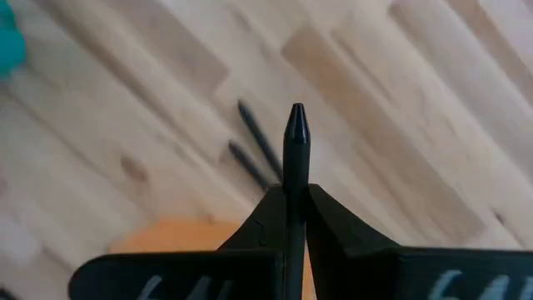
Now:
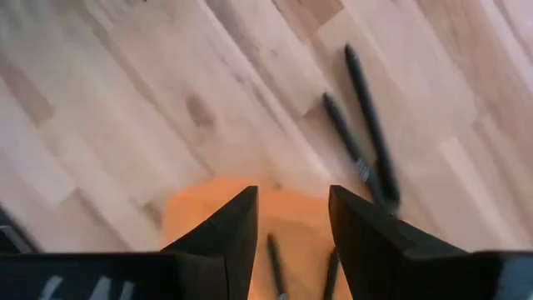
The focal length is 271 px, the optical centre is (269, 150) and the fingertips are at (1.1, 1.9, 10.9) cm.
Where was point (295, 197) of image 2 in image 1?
[228, 227]
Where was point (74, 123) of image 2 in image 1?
[27, 192]
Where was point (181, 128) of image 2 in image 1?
[120, 185]
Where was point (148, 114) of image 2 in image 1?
[91, 177]
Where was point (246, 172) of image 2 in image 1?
[182, 213]
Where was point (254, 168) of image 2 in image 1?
[188, 209]
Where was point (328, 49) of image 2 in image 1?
[225, 106]
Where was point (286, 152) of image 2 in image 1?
[210, 191]
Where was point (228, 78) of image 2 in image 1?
[152, 139]
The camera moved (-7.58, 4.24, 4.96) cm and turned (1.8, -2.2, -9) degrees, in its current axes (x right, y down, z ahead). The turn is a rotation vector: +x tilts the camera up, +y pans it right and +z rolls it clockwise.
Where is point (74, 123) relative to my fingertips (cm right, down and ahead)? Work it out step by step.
In image 1: (27, 192)
Lens distortion: small
Without the rotation = (27, 192) rotated by (-1.8, 2.2, 9) degrees = (40, 163)
Shift in y = 163 − 123 = 40 px
Pixels from centre = 163 − 150 = 13 px
Depth = (focal length × move down − pixels from centre × move ahead) / shift = (271 × 4.24 − 13 × 4.96) / 40 = (1149.04 − 64.48) / 40 = 1084.56 / 40 = 27.1 cm
Right of the camera ≈ -19.8 cm
Down from the camera ≈ -2.8 cm
Offset = (right, down, depth) − fingertips = (-19.8, -2.8, 27.1) − (1.1, 1.9, 10.9) = (-20.9, -4.7, 16.2) cm
Between the fingers? no
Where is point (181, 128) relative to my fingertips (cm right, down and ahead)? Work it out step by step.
In image 1: (120, 185)
Lens distortion: small
Without the rotation = (120, 185) rotated by (-1.8, 2.2, 9) degrees = (129, 170)
Shift in x = 129 − 181 = -52 px
Pixels from centre = 129 − 269 = -140 px
Depth = (focal length × move right − pixels from centre × move ahead) / shift = (271 × (-7.58) − (-140) × 4.96) / (-52) = (-2054.18 − (-694.4)) / (-52) = -1359.78 / (-52) = 26.1 cm
Right of the camera = (x − centre x) × depth / focal length = (181 − 269) × 26.1 / 271 = -8.5 cm
Down from the camera = (y − centre y) × depth / focal length = (128 − 150) × 26.1 / 271 = -2.1 cm
Offset = (right, down, depth) − fingertips = (-8.5, -2.1, 26.1) − (1.1, 1.9, 10.9) = (-9.6, -4.0, 15.2) cm
Between the fingers? no
